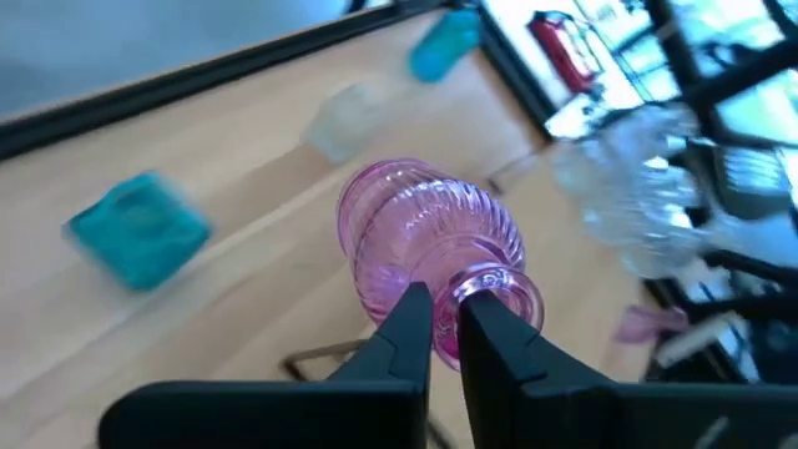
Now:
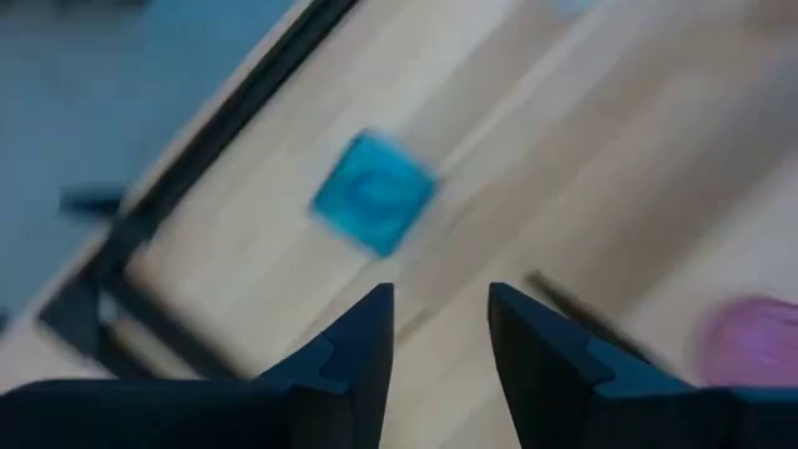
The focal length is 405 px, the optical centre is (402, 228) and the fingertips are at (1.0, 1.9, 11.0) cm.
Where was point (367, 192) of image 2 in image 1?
[134, 214]
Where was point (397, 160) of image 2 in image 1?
[169, 194]
